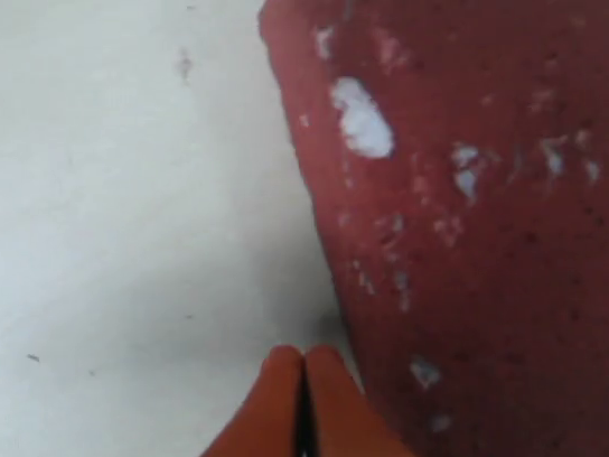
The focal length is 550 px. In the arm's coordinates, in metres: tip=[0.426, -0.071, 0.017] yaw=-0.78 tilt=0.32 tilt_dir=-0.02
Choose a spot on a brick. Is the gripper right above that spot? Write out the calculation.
Brick: at (478, 224)
Where the gripper would land: (280, 351)
Error right in the image ≈ 0.026 m
Error up in the image ≈ 0.038 m
Image right, in the arm's axes = (cos(yaw), sin(yaw)) = (cos(-0.78), sin(-0.78)) = (0.711, -0.703)
Image up, in the arm's axes = (-sin(yaw), cos(yaw)) = (0.703, 0.711)
Move = error right * image right + error up * image up = 0.026 * (0.711, -0.703) + 0.038 * (0.703, 0.711) = (0.045, 0.009) m
Goal = tip + move = (0.426, -0.071) + (0.045, 0.009) = (0.471, -0.062) m
Length of the move = sqrt(0.045^2 + 0.009^2) = 0.046 m
Lined up (within 0.02 m)? 0.046 >= 0.02, so no
